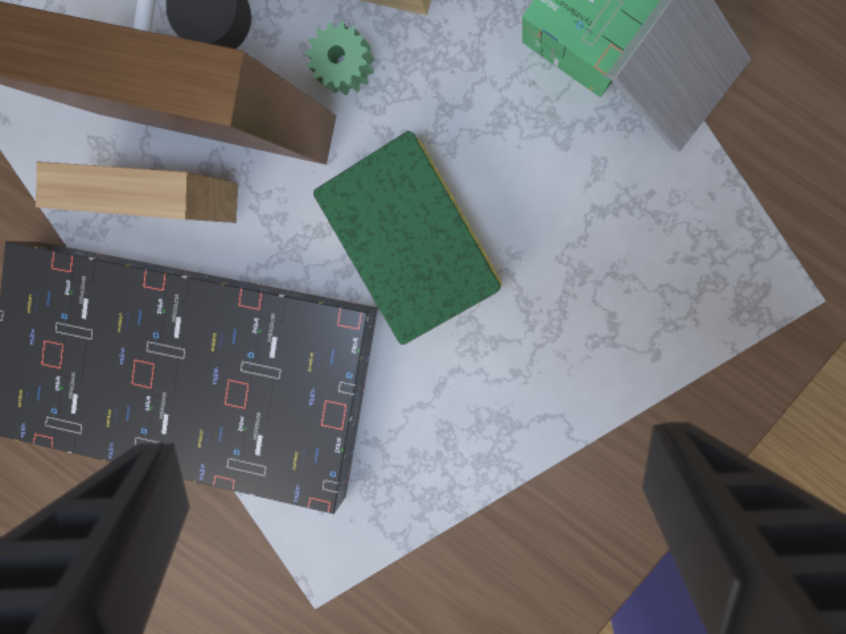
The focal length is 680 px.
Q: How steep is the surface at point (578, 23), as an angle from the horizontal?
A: 0 deg
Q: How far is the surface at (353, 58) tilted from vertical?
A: 89 deg
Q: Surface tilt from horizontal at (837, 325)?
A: 0 deg
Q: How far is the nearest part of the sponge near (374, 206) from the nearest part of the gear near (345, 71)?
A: 4.5 cm
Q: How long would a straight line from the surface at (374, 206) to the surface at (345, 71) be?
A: 8.5 cm
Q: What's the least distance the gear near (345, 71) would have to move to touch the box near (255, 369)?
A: 13.0 cm
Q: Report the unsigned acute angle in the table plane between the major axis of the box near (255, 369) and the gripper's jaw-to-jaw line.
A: 12 deg
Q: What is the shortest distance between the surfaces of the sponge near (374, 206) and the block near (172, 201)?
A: 6.2 cm
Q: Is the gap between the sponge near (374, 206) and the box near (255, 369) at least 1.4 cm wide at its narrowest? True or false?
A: False
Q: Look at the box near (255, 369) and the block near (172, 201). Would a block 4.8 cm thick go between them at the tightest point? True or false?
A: False
